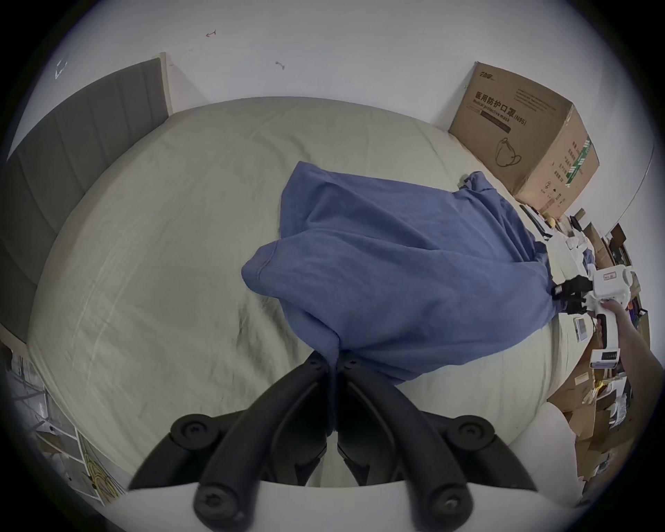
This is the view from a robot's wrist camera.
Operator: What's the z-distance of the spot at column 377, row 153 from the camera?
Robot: Roughly 38.9 cm.
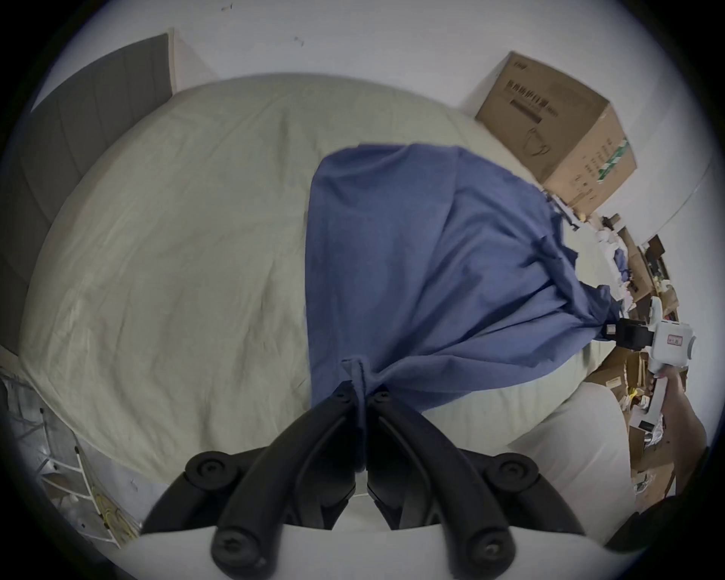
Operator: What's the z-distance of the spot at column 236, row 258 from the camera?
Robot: Roughly 16.8 cm.
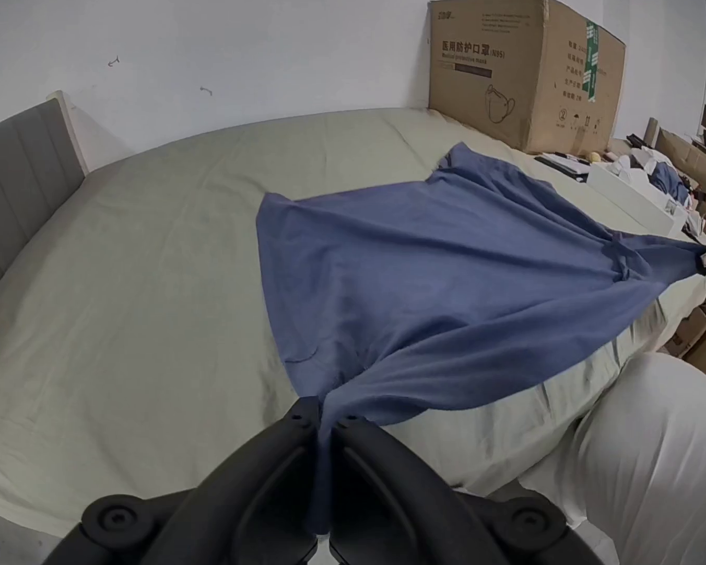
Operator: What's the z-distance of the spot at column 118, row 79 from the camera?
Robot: Roughly 68.3 cm.
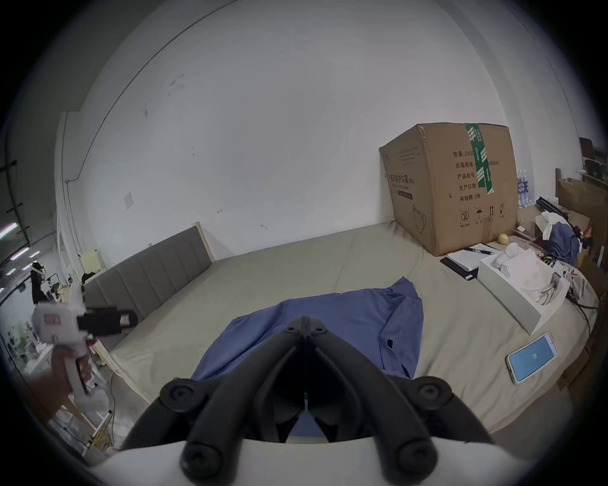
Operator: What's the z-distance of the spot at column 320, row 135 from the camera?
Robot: Roughly 104.1 cm.
